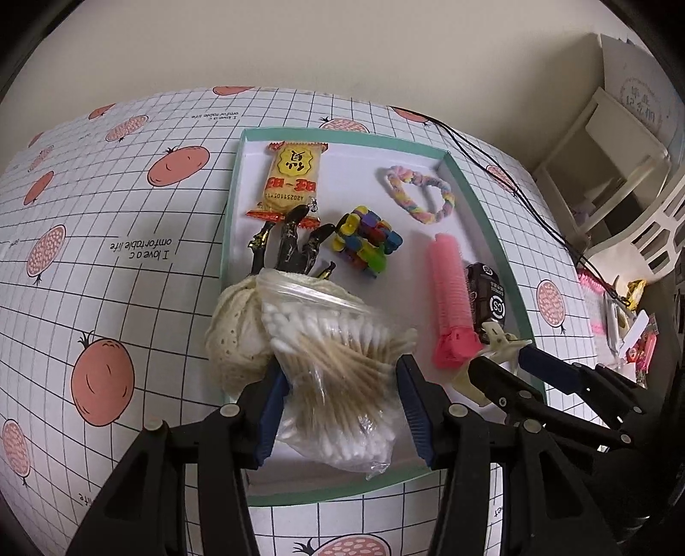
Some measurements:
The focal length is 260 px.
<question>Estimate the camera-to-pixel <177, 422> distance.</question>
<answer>12.8 cm</answer>
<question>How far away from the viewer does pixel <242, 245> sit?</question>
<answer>18.5 cm</answer>
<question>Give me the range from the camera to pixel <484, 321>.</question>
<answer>17.5 cm</answer>
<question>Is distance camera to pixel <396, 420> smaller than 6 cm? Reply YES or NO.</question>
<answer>NO</answer>
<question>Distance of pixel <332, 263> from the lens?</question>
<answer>18.3 cm</answer>
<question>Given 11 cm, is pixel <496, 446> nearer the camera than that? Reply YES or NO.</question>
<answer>YES</answer>
